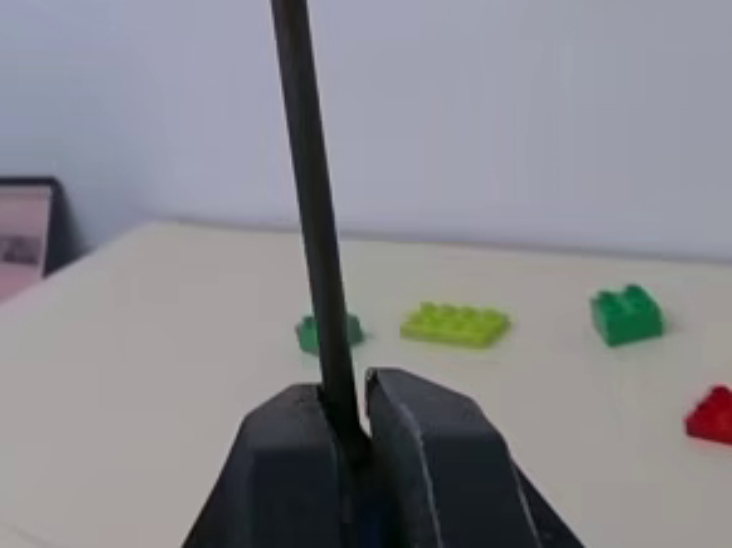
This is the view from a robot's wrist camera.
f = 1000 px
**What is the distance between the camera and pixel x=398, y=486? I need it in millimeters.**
Approx. 78 millimeters.

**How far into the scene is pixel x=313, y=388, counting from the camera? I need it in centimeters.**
Approx. 9.2 centimeters.

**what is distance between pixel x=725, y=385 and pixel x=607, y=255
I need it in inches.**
Approx. 8.5 inches.

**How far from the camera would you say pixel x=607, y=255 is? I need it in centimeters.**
Approx. 71.2 centimeters.

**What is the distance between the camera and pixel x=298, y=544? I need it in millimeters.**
Approx. 67 millimeters.

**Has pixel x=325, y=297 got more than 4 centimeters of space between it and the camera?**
Yes.

